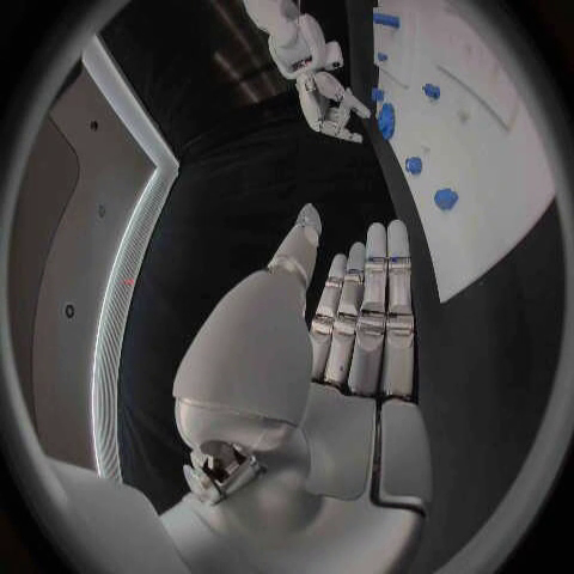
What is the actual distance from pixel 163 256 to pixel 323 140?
3.967 ft

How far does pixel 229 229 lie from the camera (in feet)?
2.626

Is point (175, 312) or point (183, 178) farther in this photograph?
point (183, 178)

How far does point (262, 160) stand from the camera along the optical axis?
894mm

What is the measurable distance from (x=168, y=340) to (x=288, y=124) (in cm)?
136.4

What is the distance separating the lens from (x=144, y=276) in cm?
94.7

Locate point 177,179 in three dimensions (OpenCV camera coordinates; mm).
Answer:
(-1027, -817, 1197)

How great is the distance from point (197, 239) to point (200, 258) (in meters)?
0.120

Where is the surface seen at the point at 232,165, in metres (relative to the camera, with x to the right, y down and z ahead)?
(-0.375, -0.676, 0.966)

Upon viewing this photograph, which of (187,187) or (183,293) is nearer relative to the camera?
(183,293)

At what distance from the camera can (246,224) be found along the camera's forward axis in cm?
77.5

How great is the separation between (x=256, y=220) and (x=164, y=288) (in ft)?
2.187

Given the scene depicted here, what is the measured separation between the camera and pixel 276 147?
90.1cm

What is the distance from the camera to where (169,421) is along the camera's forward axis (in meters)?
0.630

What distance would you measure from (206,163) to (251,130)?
1.389ft

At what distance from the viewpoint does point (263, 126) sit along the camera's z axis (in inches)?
40.33

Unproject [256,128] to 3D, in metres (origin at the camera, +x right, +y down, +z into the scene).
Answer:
(-0.241, -1.001, 1.031)

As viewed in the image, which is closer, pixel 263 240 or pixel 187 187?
pixel 263 240

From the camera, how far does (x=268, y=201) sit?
781 mm

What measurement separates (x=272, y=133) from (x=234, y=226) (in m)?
0.676

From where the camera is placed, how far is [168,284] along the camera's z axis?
2.757ft
